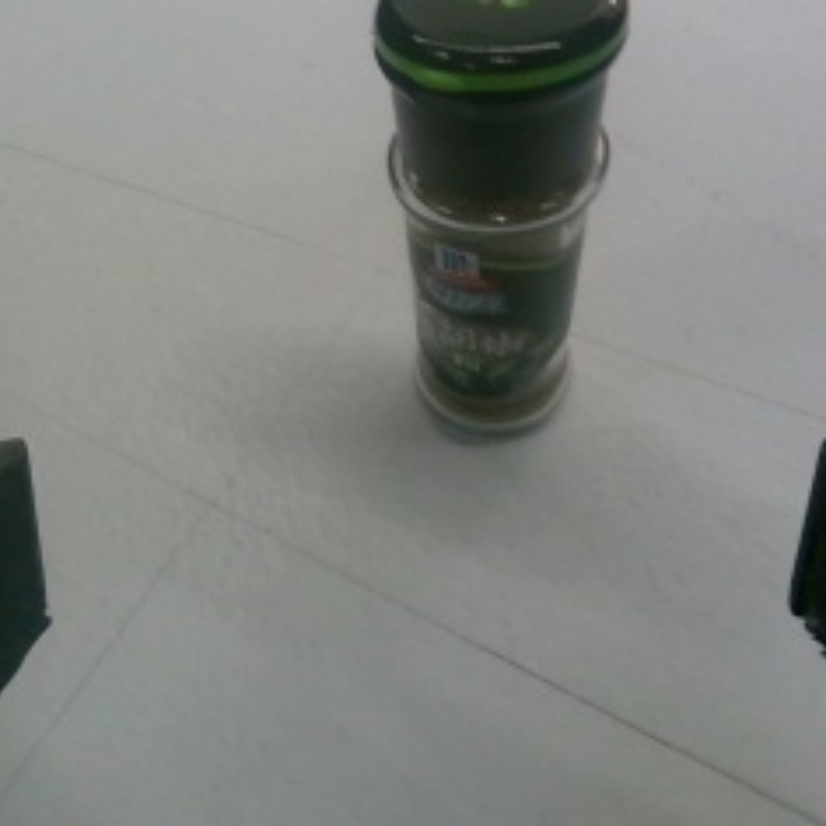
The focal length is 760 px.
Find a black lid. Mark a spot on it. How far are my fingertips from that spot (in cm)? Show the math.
Where the fingertips would meet: at (405, 463), depth: about 11.2 cm
Black lid: at (456, 43), depth: about 11.6 cm
Ahead = object depth - fingertip depth = 11.6 - 11.2 = 0.4 cm
Right of the fingertips: about 0.8 cm
Down from the fingertips: about -6.4 cm
Distance = sqrt(ahead^2 + right^2 + down^2) = sqrt(0.4^2 + 0.8^2 + (-6.4)^2) = 6.5 cm
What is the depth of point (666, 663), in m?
0.167
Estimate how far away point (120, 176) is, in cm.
28.9
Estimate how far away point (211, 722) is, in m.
0.175
